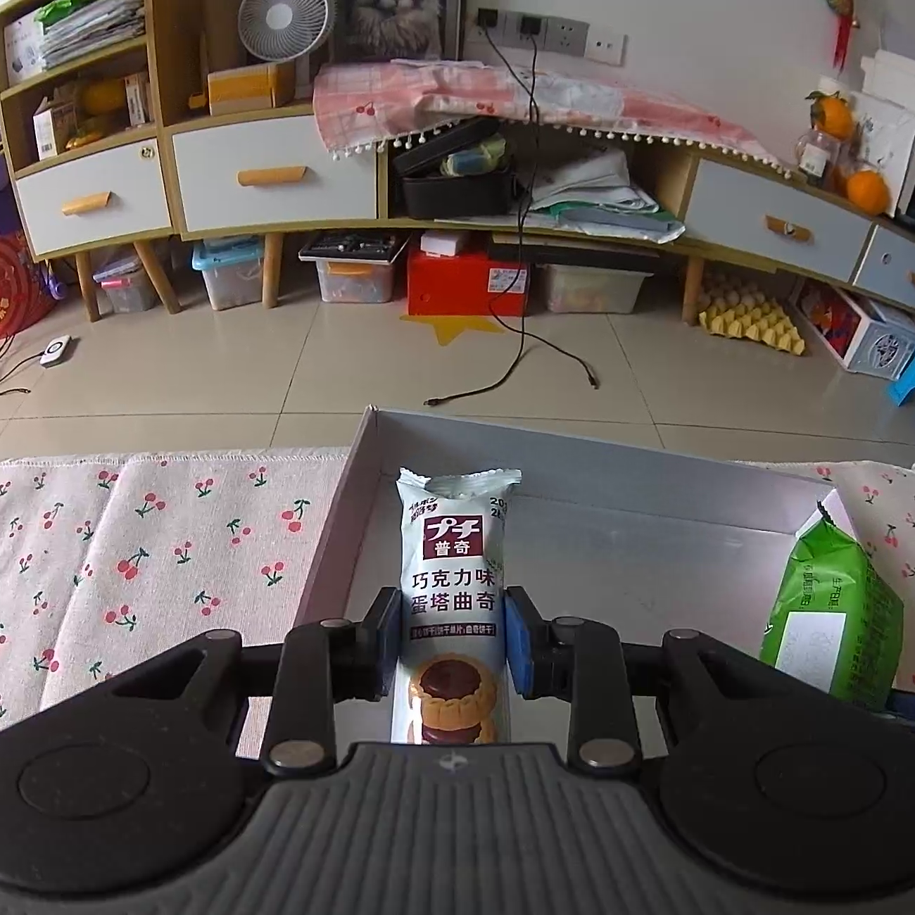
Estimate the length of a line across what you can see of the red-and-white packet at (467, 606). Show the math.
Physical size ≈ 2.5 cm
Edge pixels: (403, 605), (502, 608)
Size in the image = sqrt((502 - 403)^2 + (608 - 605)^2) = 99 px
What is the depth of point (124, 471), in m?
0.252
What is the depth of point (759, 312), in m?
1.021
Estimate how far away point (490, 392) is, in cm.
81.7
